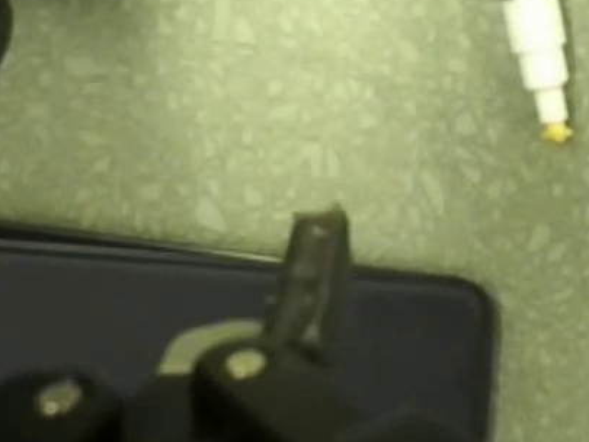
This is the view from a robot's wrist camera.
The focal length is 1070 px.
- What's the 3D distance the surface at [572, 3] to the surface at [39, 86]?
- About 11.5 cm.
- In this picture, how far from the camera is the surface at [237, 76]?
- About 22.4 cm.
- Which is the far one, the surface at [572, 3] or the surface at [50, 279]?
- The surface at [50, 279].
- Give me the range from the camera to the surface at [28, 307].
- About 23.6 cm.
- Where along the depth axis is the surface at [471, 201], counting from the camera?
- About 21.9 cm.
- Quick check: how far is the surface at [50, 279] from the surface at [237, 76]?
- About 5.8 cm.
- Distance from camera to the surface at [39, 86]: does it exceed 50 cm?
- No.
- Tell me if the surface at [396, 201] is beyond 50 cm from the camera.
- No.
